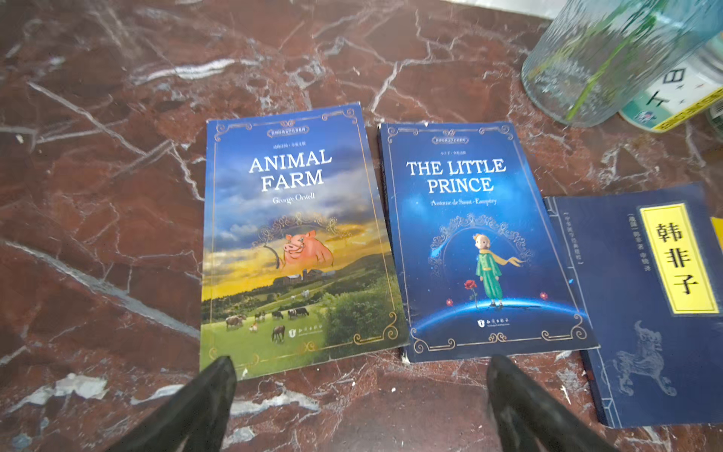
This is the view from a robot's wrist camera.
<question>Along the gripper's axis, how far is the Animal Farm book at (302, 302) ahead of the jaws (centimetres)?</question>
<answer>~8.4cm</answer>
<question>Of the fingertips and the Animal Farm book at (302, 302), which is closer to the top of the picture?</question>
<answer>the Animal Farm book at (302, 302)</answer>
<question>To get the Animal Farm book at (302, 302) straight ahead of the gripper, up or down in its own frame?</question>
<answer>down</answer>
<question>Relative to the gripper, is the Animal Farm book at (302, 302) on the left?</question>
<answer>yes</answer>
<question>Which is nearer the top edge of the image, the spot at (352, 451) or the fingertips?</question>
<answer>the fingertips</answer>
